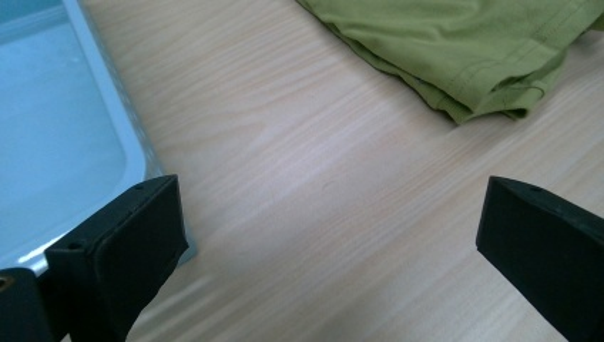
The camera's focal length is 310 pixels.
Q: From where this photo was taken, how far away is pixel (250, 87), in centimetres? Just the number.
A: 21.8
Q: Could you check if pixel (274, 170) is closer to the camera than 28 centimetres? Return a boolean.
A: True
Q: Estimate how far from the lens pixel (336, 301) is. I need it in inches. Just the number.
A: 5.8
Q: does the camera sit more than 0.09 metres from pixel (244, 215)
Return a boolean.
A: True
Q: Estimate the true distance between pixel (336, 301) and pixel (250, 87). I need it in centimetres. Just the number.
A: 15.0
